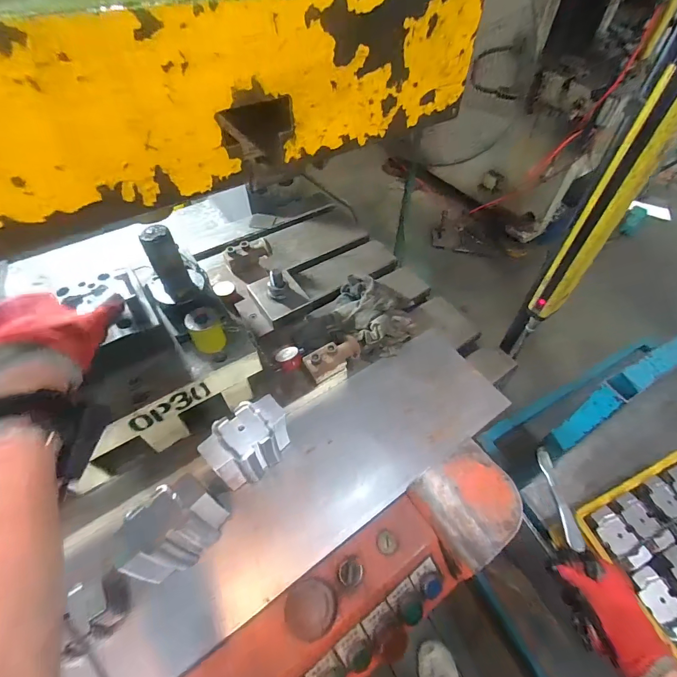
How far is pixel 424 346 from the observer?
2.215 ft

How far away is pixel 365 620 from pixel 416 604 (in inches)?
2.75

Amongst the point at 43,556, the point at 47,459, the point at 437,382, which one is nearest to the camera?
the point at 43,556

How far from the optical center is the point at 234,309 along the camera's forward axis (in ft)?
2.272

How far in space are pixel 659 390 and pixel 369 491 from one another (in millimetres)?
986

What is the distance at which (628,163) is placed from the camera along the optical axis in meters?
0.382

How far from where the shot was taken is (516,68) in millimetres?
1718

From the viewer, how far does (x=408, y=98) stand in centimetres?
23.5

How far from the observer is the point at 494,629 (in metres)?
1.082

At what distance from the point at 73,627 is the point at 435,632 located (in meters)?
1.022

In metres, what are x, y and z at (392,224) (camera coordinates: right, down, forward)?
(0.382, -0.795, 2.546)

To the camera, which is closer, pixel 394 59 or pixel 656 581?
pixel 394 59

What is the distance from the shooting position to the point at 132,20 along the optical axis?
14.4cm

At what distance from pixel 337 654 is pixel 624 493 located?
1.837 feet

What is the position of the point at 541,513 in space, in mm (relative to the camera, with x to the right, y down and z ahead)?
(418, 358, 744)

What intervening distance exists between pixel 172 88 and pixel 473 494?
528mm

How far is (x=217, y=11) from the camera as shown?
0.155m

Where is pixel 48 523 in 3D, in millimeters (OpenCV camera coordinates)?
(-200, 128, 275)

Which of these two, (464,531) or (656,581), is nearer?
(464,531)

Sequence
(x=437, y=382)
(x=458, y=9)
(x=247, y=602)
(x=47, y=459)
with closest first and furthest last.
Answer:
1. (x=458, y=9)
2. (x=47, y=459)
3. (x=247, y=602)
4. (x=437, y=382)

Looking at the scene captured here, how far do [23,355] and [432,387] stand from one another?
1.707 feet

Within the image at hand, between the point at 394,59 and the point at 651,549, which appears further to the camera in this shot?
the point at 651,549

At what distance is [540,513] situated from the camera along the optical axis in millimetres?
745
